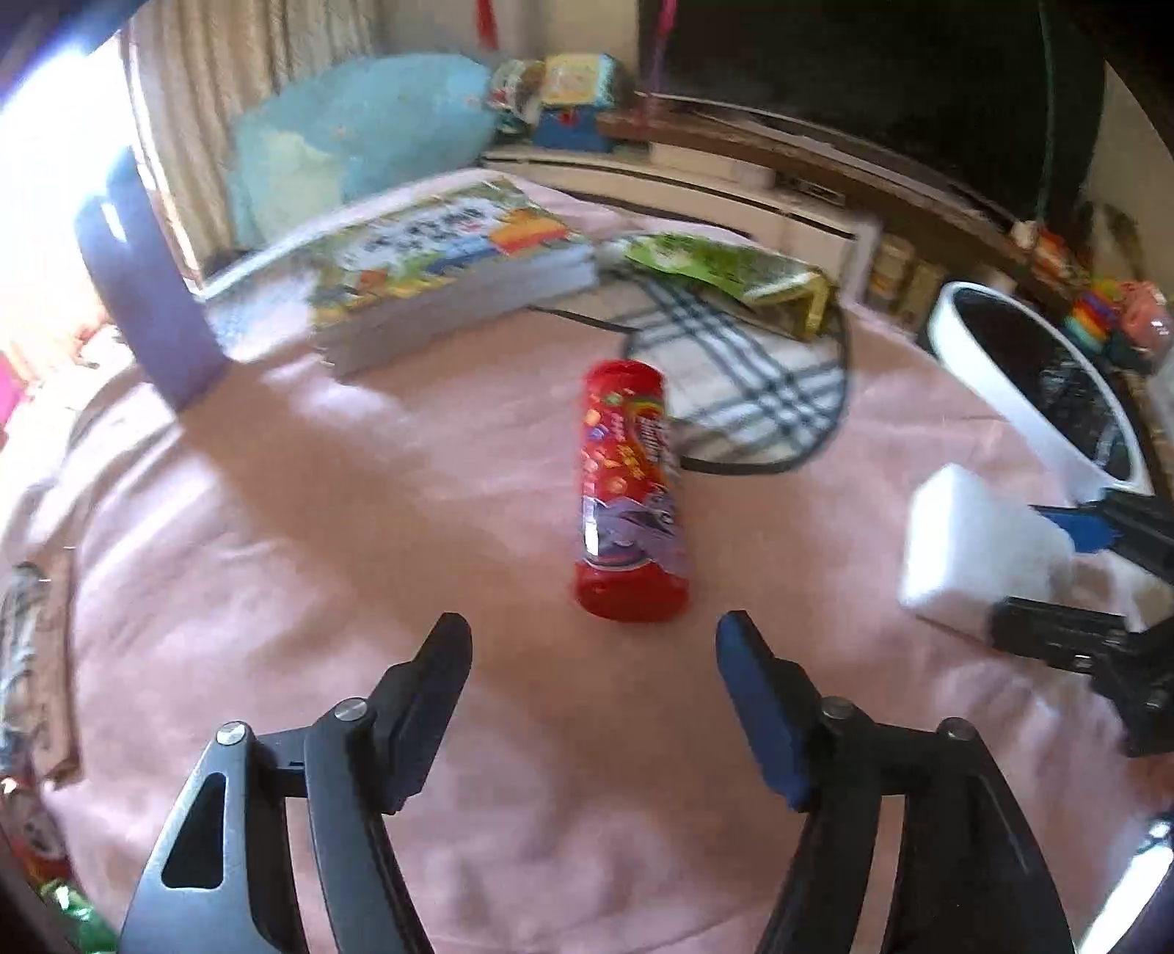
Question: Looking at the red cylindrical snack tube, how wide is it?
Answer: The physical width of the red cylindrical snack tube comes out to 27 millimeters.

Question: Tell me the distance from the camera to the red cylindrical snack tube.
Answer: In this image, the depth of the red cylindrical snack tube is roughly 129 millimeters.

